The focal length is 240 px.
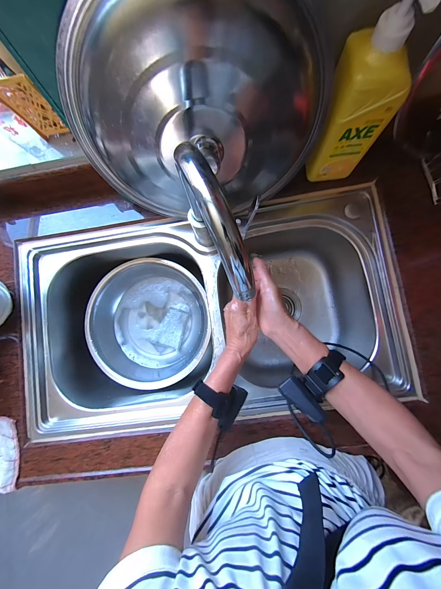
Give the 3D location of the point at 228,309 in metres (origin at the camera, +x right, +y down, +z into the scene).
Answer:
(0.013, 0.024, 0.401)

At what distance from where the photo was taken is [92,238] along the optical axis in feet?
1.788

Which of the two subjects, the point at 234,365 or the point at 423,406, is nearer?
the point at 234,365

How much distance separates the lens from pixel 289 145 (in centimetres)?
38.5

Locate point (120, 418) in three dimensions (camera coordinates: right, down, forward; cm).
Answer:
(-20.9, 25.7, 50.3)

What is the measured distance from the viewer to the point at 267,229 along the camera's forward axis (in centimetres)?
52.3

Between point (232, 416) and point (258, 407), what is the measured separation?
0.335 feet

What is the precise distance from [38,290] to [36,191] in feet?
0.693

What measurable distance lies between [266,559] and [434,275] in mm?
511

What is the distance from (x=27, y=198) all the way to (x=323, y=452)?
0.752m

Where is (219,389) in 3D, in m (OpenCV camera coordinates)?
(-0.002, 0.139, 0.357)

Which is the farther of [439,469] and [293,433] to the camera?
[293,433]

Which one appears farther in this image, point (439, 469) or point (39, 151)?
point (39, 151)

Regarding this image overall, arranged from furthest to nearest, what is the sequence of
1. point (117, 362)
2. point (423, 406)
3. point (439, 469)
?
point (117, 362)
point (423, 406)
point (439, 469)

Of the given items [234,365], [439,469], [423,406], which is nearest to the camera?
[439,469]

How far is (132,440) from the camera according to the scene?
1.539 feet

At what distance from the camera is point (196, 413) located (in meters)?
0.342

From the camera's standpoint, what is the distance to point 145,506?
0.279 m

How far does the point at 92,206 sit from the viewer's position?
20.99 inches

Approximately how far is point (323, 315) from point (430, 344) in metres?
0.236

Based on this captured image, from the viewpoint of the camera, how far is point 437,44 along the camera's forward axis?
28.2 centimetres

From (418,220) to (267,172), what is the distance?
0.301 m

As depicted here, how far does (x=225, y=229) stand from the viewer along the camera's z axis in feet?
0.629
